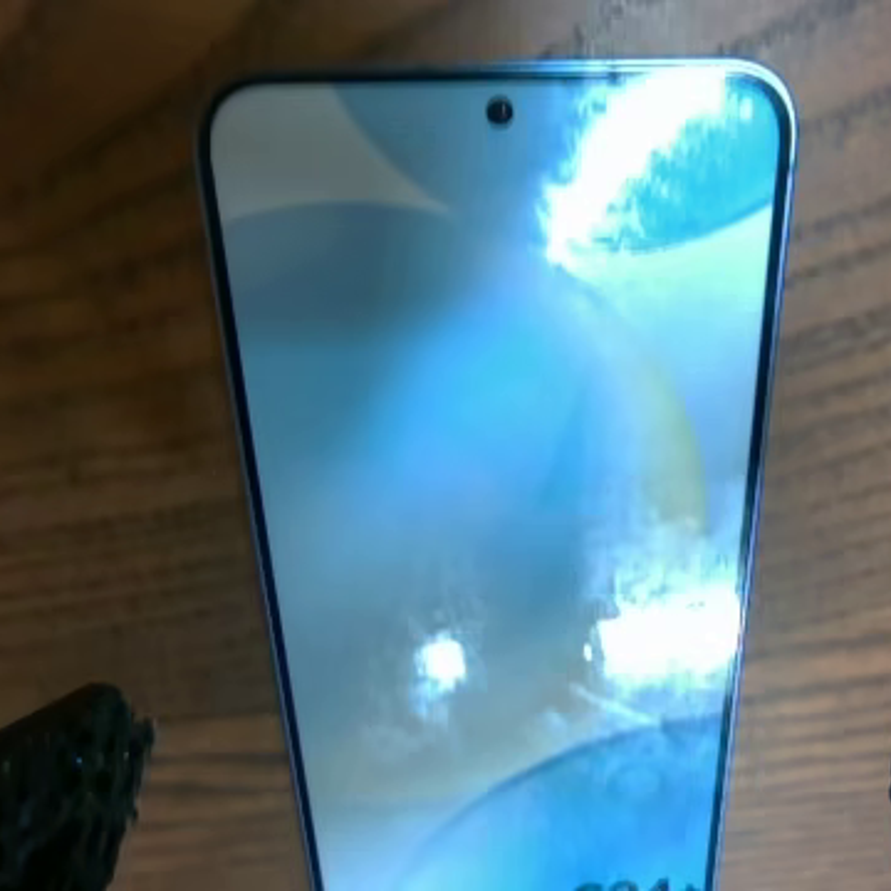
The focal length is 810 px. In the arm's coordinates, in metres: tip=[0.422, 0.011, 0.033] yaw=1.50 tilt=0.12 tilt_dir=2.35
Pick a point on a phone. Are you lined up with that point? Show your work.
Phone: at (496, 231)
Going straight down, the gripper lands at: (508, 594)
Offset right in the image ≈ -0.002 m
Offset up in the image ≈ 0.054 m
Image right, in the arm's axes = (cos(yaw), sin(yaw)) = (cos(1.50), sin(1.50)) = (0.071, 0.997)
Image up, in the arm's axes = (-sin(yaw), cos(yaw)) = (-0.997, 0.071)
Move = offset right × image right + offset up × image up = -0.002 × (0.071, 0.997) + 0.054 × (-0.997, 0.071) = (-0.054, 0.002) m
Goal = tip + move = (0.422, 0.011) + (-0.054, 0.002) = (0.368, 0.013) m
Length of the move = √((-0.054)² + 0.002²) = 0.054 m
Lined up (within 0.02 m)? 0.054 ≥ 0.02, so no
